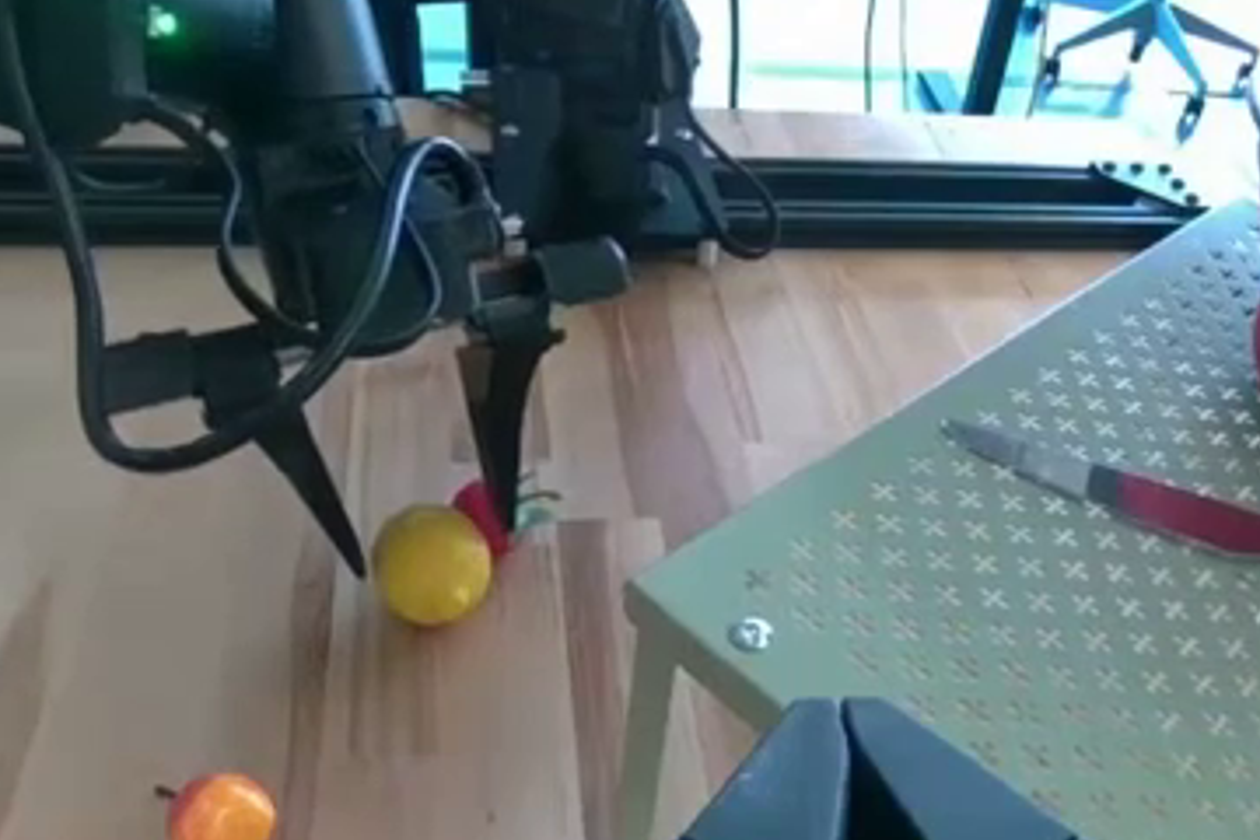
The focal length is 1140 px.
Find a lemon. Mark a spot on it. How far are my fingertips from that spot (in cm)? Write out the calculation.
Where the fingertips would meet: pixel (857, 735), depth ≈ 10.9 cm
Lemon: pixel (432, 554), depth ≈ 41.3 cm
Forward = object depth − fingertip depth = 41.3 − 10.9 = 30.4 cm
Right of the fingertips ≈ -12.5 cm
Down from the fingertips ≈ -1.4 cm
Total distance = √(forward² + right² + down²) = √(30.4² + (-12.5)² + (-1.4)²) = 32.9 cm
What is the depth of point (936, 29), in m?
3.011
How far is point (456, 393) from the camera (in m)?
0.536
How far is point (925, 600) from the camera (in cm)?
26.4
